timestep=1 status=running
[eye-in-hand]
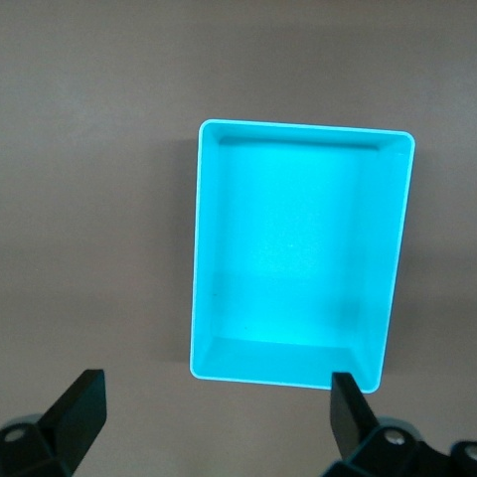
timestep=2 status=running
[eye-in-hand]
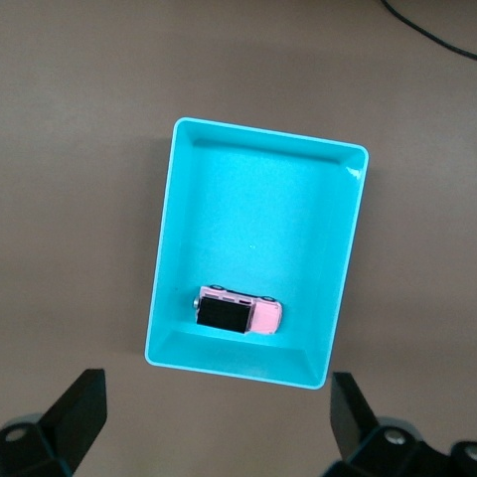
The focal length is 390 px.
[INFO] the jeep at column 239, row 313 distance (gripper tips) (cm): 38.3
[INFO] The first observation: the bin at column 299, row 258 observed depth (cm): 55.4
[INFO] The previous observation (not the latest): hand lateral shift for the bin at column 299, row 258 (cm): right: 9.0
